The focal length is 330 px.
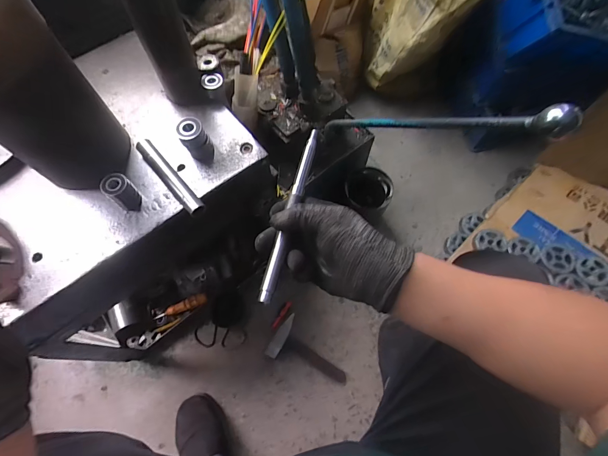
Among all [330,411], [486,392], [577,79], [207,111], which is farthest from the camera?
[577,79]

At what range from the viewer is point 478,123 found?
0.307 m

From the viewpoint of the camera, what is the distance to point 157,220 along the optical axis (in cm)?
46.7

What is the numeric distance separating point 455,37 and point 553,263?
68.2 cm

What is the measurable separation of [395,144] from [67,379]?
111.5cm

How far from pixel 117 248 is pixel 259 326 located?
1.481 feet

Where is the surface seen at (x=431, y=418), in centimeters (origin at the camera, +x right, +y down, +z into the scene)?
(15.7, 23.4, 40.3)

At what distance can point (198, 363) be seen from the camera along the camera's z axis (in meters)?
0.804

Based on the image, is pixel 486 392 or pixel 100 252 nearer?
pixel 486 392

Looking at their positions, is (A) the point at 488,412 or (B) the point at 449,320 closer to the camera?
(B) the point at 449,320

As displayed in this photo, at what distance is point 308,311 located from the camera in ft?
2.700

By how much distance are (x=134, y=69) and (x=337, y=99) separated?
38.6 centimetres

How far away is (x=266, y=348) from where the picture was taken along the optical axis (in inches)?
31.45

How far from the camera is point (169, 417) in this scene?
768 mm

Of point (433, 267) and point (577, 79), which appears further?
point (577, 79)

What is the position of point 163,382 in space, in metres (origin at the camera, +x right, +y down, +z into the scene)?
(-0.342, 0.374, 0.794)

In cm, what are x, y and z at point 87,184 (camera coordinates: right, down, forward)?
(-32.7, -6.6, 49.5)

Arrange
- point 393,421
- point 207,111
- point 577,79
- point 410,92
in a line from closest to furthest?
point 393,421 → point 207,111 → point 577,79 → point 410,92

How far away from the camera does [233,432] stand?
2.495ft

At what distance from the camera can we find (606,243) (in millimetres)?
871

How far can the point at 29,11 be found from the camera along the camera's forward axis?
0.318m

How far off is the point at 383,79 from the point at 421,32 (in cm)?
21.6

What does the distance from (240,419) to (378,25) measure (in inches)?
44.31
